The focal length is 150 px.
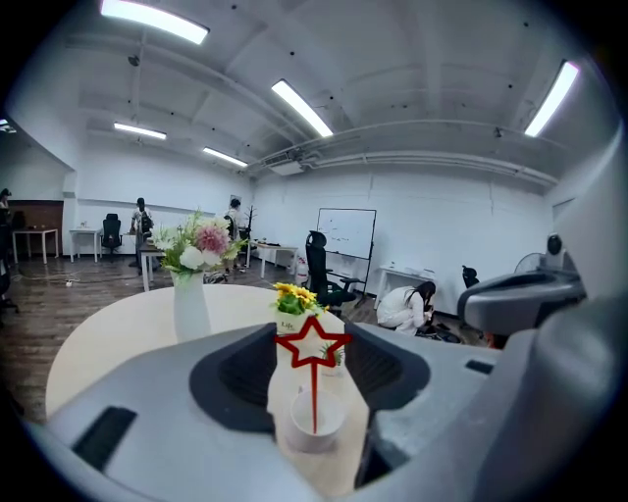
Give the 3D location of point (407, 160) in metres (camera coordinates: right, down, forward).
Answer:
(1.740, -1.647, 2.178)

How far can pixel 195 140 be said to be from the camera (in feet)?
8.503

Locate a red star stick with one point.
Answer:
(315, 398)

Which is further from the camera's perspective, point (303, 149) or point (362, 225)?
point (303, 149)

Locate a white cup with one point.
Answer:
(317, 442)

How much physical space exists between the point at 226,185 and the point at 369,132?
4394mm

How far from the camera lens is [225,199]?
432.4cm

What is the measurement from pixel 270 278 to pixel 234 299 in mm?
2627

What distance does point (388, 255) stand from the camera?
271.2cm

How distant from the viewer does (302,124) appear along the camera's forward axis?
8.454 feet

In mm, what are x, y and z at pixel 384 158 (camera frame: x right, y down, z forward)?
(1348, -1731, 2356)

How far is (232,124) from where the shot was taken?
8.163ft

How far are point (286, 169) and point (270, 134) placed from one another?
1012mm

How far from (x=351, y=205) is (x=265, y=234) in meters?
2.903

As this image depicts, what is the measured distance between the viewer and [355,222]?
2.694 meters

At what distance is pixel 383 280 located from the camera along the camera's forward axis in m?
2.369

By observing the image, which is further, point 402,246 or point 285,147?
point 285,147

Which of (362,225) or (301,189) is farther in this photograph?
(301,189)

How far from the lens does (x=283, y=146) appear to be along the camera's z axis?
11.420ft
